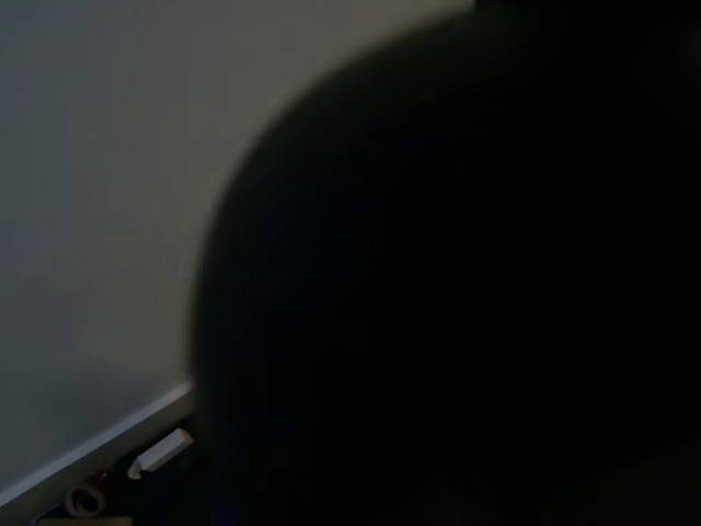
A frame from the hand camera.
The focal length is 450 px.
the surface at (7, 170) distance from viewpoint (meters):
0.306
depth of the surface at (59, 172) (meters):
0.325
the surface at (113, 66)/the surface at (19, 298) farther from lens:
surface at (19, 298)
